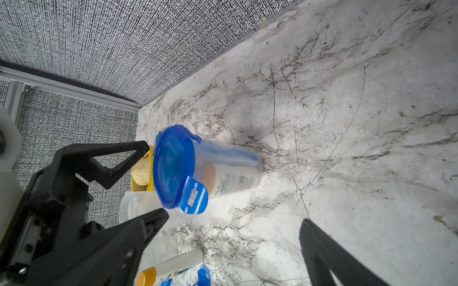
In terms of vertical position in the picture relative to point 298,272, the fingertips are further up.
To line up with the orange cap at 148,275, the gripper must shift left.
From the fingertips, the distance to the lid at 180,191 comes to 73 millimeters.
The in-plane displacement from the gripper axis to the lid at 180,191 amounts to 43 millimeters to the left and 24 millimeters down.
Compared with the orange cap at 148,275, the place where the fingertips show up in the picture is higher.
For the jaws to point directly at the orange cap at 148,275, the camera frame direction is down.
